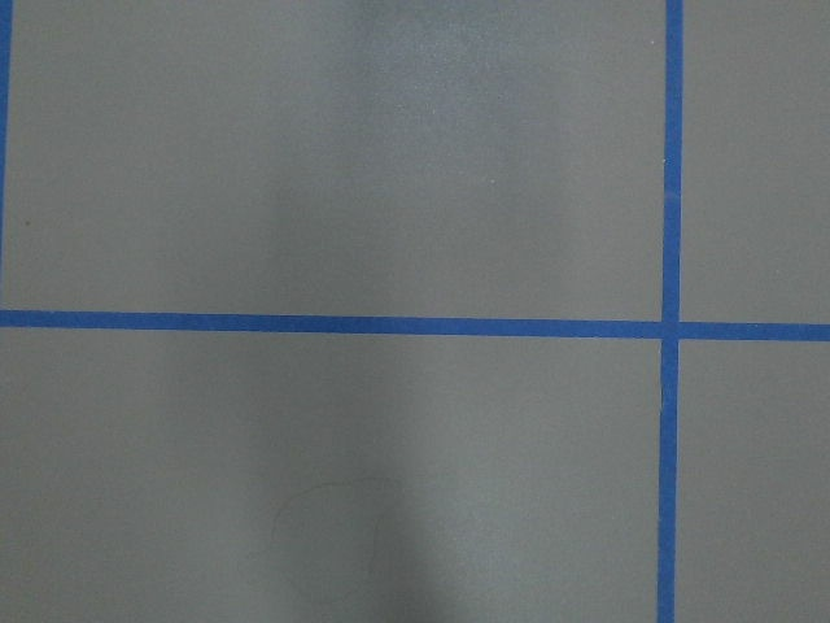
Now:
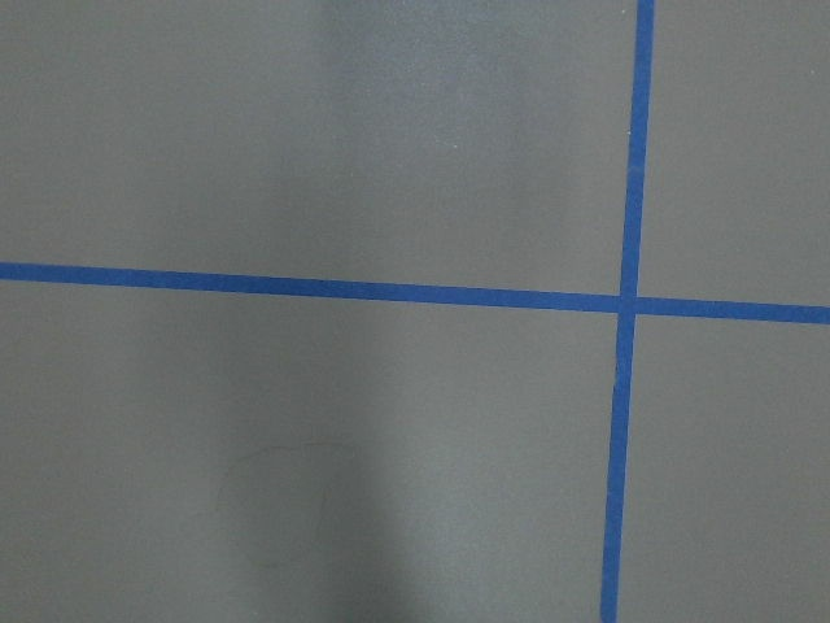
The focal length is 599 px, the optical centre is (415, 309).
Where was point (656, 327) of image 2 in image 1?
[700, 351]
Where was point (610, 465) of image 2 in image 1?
[660, 491]
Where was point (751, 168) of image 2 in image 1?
[787, 189]
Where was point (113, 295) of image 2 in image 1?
[165, 339]
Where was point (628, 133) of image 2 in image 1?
[662, 160]
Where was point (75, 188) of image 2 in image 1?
[126, 237]
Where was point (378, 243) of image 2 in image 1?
[420, 279]
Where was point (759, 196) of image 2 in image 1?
[797, 217]
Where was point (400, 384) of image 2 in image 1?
[447, 417]
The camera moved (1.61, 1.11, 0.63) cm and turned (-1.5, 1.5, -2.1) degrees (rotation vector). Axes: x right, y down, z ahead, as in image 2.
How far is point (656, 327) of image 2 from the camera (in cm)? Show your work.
In image 1: (700, 351)
Lens distortion: small
Without the rotation = (700, 351) rotated by (1.5, -1.5, 2.1) degrees = (679, 345)
Shift in x = 679 − 656 = 23 px
Pixels from centre = 679 − 415 = 264 px
Depth = (focal length × move right − pixels from centre × move ahead) ÷ shift = (599 × 1.61 − 264 × 0.63) ÷ 23 = (964.39 − 166.32) ÷ 23 = 798.07 ÷ 23 = 34.7 cm
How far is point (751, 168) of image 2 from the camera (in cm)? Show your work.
In image 1: (787, 189)
Lens distortion: small
Without the rotation = (787, 189) rotated by (1.5, -1.5, 2.1) degrees = (772, 188)
Shift in x = 772 − 751 = 21 px
Pixels from centre = 772 − 415 = 357 px
Depth = (focal length × move right − pixels from centre × move ahead) ÷ shift = (599 × 1.61 − 357 × 0.63) ÷ 21 = (964.39 − 224.91) ÷ 21 = 739.48 ÷ 21 = 35.2 cm
